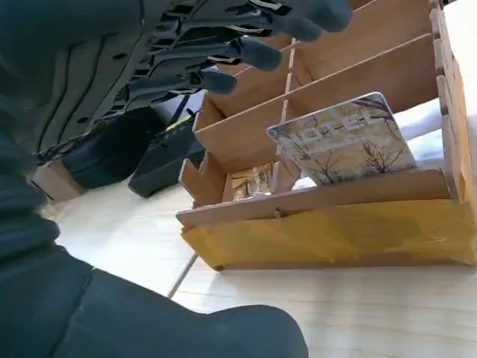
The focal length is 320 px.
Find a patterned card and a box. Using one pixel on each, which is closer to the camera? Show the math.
Patterned card: pixel (343, 142), depth ≈ 13.7 cm
Box: pixel (389, 219), depth ≈ 16.1 cm
Comparison: 13.7 < 16.1
Closer to the camera: patterned card
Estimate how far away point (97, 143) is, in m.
0.635
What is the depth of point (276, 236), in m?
0.204
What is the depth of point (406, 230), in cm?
16.1
